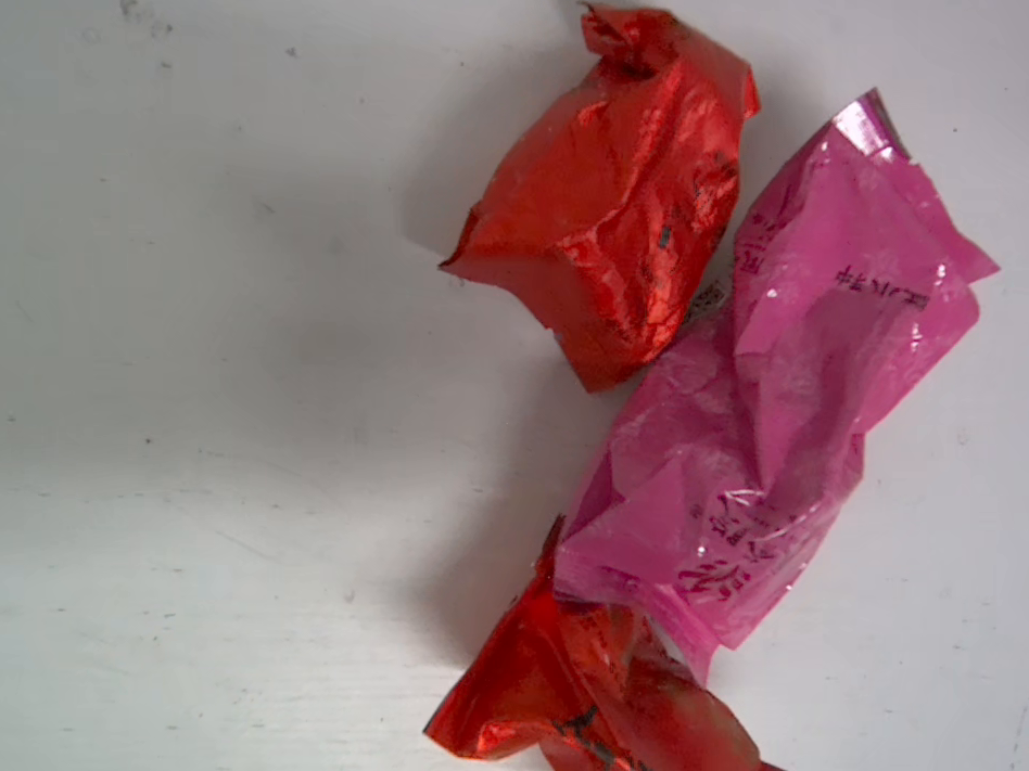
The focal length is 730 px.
Operator: Does the pink tea bag @ x=731, y=464 need to be pushed right or left to be horizontally centred in the photo? Answer in JSON.
Robot: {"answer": "left"}
Operator: is the red packet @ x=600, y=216 more than 0.03m across
Answer in JSON.
Robot: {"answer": true}
Operator: Looking at the frame, which way is the pink tea bag @ x=731, y=464 from the red packet, up or down? Answer in JSON.
Robot: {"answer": "down"}
